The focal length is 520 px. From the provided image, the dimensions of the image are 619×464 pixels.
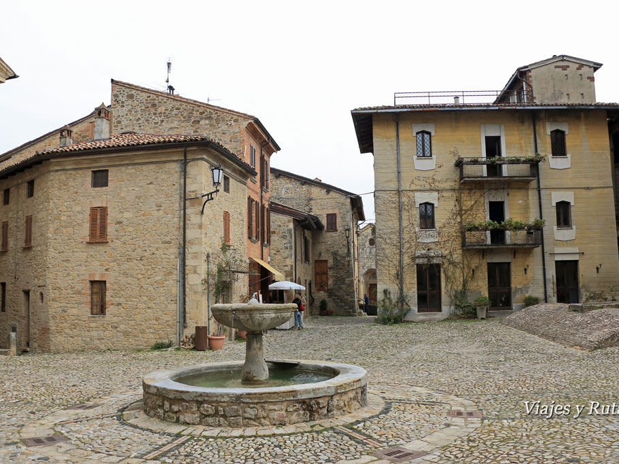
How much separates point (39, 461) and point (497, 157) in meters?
20.3

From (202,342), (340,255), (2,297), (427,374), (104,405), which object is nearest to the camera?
(104,405)

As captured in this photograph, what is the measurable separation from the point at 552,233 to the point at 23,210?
827 inches

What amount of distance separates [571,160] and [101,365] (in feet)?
66.7

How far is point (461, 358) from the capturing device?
12.0 m

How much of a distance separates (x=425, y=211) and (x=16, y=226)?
1618cm

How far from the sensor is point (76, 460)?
205 inches

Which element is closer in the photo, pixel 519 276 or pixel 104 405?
pixel 104 405

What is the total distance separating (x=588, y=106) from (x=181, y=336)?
19.2 metres

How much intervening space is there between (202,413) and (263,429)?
0.77m

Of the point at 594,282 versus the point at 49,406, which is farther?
the point at 594,282

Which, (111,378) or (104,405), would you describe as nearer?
(104,405)

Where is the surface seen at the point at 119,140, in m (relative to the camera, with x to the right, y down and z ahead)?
(-6.37, -3.05, 17.60)

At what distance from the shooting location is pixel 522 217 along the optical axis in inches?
882

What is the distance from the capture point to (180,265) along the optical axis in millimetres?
16144

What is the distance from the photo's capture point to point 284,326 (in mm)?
22171

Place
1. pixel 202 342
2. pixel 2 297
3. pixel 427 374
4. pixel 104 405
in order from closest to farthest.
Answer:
pixel 104 405 < pixel 427 374 < pixel 202 342 < pixel 2 297

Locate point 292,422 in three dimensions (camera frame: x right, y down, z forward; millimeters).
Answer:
(-202, 2276, 6261)

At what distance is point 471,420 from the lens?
653cm

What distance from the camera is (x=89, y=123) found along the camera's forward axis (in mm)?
24803

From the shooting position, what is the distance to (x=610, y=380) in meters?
8.70

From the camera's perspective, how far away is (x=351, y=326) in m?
22.2

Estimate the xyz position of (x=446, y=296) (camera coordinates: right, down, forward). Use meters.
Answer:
(5.75, 2.72, 21.96)
